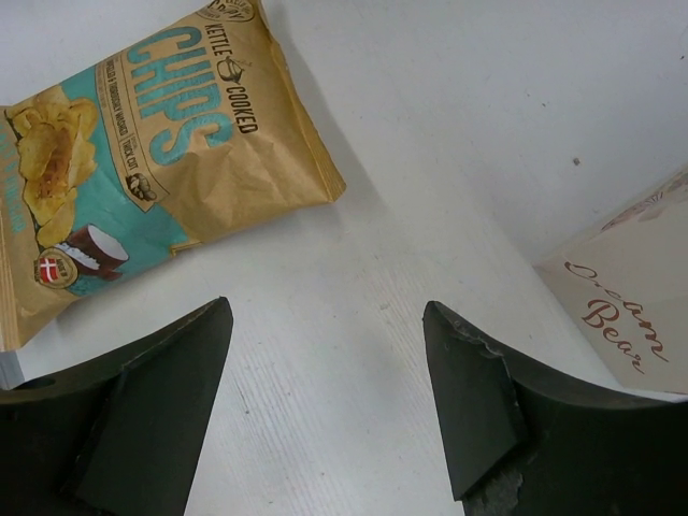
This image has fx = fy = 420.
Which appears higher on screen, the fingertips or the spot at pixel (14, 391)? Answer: the fingertips
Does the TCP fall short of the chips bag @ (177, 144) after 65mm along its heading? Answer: yes
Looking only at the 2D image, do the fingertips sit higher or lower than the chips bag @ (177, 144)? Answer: lower
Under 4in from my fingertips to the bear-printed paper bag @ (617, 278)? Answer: no
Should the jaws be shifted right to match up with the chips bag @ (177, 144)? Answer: no
